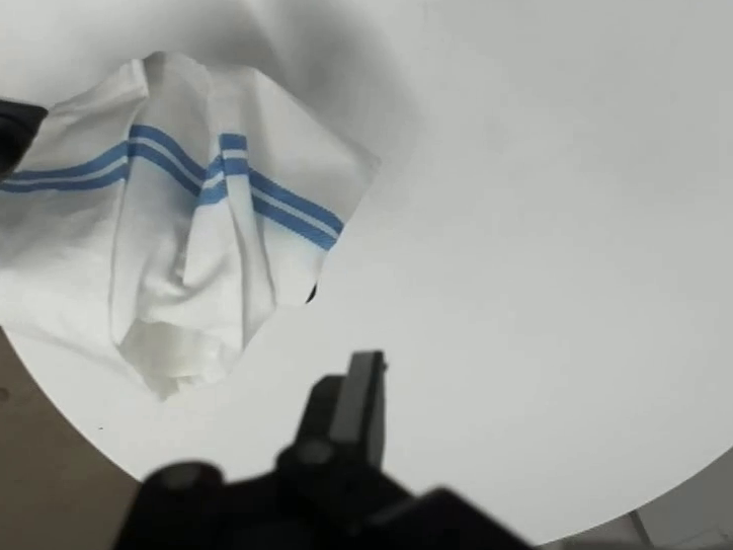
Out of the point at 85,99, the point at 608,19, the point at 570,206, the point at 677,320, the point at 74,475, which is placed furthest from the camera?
the point at 74,475

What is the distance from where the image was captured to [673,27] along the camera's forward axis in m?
0.630

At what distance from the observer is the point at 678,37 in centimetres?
63.3

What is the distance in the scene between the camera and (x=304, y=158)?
475 mm

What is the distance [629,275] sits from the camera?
2.458 ft

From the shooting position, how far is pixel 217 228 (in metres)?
0.435

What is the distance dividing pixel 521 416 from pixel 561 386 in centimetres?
5.9

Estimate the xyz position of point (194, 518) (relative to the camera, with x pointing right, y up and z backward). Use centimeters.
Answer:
(-2.3, -3.3, -10.2)

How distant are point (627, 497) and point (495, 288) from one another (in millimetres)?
367

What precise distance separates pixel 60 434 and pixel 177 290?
5.048 ft

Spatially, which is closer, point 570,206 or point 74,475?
point 570,206

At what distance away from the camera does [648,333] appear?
2.575 ft

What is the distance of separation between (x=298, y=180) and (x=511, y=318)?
0.374m

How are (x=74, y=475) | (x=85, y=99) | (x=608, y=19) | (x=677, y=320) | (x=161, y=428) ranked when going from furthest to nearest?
(x=74, y=475) > (x=161, y=428) > (x=677, y=320) > (x=608, y=19) > (x=85, y=99)

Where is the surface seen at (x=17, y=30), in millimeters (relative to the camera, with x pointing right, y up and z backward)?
(-279, 196, -638)

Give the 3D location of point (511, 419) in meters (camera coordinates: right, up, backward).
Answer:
(0.168, -0.167, -0.841)

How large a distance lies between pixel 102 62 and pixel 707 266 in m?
0.604

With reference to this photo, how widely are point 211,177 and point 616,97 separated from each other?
40.0 cm

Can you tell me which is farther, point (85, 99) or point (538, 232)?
point (538, 232)

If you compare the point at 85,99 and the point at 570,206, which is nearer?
the point at 85,99

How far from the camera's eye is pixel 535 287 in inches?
29.72

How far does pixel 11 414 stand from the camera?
1790 mm

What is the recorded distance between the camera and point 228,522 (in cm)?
10.6
